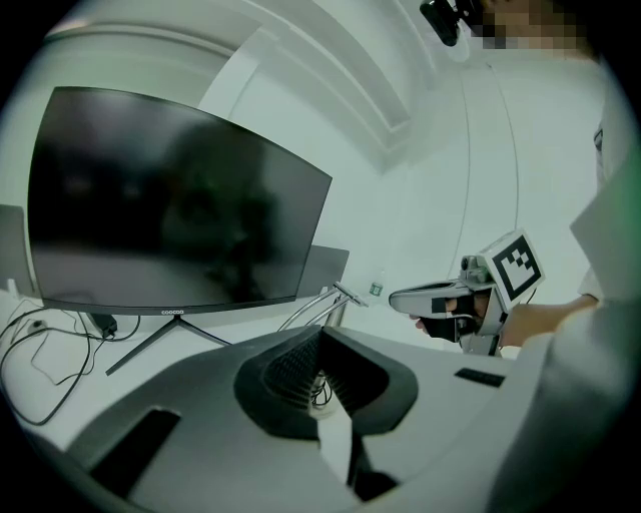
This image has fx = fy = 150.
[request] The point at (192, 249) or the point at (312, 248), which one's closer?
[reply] point at (192, 249)
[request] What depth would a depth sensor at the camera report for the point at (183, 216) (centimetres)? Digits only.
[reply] 18.5
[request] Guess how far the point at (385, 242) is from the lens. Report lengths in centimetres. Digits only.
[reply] 92.2
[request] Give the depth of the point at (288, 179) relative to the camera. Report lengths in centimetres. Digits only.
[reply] 28.7
